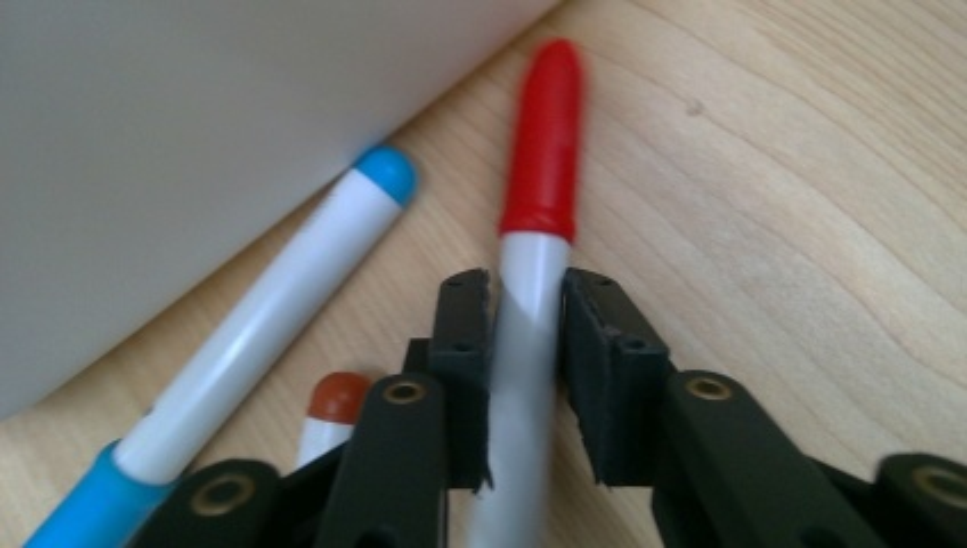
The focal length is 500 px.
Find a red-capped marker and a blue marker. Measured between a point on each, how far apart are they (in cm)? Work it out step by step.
Red-capped marker: at (539, 211), depth ≈ 9.2 cm
Blue marker: at (106, 508), depth ≈ 10.3 cm
Gap in the image plane ≈ 10.8 cm
Depth gap = 10.3 - 9.2 = 1.1 cm
Distance = √(gap in the image plane² + depth gap²) = √(10.8² + 1.1²) = 10.9 cm
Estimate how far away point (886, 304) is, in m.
0.106
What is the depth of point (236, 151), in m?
0.087
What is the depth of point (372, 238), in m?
0.114
